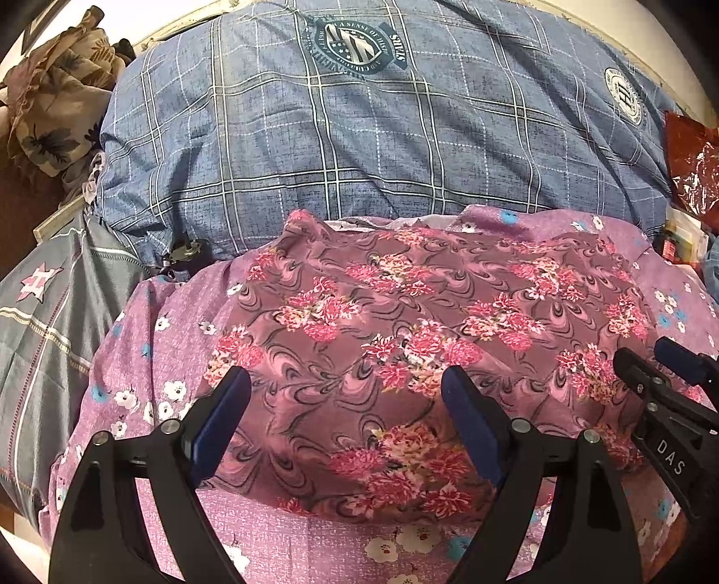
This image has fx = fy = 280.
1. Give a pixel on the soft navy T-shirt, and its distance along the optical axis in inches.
No soft navy T-shirt in view.
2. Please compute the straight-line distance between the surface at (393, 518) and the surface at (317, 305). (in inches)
Around 6.5 inches.
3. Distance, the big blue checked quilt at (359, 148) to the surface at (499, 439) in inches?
Around 13.2 inches.
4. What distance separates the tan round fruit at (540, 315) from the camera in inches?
Not in view.
